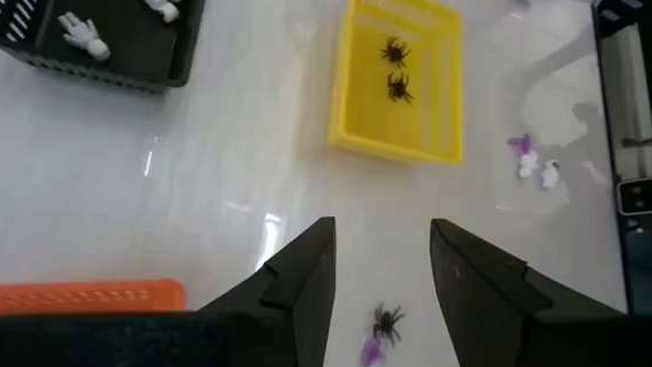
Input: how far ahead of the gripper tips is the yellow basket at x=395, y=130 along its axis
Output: approximately 0.250 m
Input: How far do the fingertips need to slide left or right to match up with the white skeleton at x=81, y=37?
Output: left by 0.193 m
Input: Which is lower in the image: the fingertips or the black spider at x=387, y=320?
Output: the black spider at x=387, y=320
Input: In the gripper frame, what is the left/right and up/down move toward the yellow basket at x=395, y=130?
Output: right by 0.031 m; down by 0.031 m
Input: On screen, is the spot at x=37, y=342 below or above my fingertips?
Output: below
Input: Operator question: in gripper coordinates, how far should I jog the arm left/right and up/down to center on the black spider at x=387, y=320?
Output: right by 0.020 m; down by 0.168 m
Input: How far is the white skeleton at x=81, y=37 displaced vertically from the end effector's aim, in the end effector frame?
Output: up by 0.054 m
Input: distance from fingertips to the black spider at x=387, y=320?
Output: approximately 0.227 m
